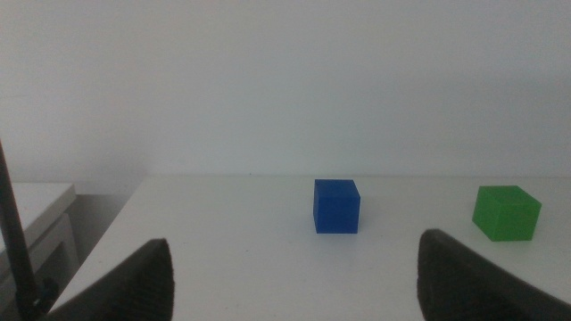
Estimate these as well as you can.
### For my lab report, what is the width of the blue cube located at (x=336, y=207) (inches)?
I'd estimate 2.2 in.

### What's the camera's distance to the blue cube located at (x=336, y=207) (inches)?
Maybe 19.1 in.

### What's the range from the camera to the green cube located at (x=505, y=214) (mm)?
Looks like 472 mm.

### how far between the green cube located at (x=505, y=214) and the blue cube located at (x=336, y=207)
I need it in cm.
approx 19.5 cm

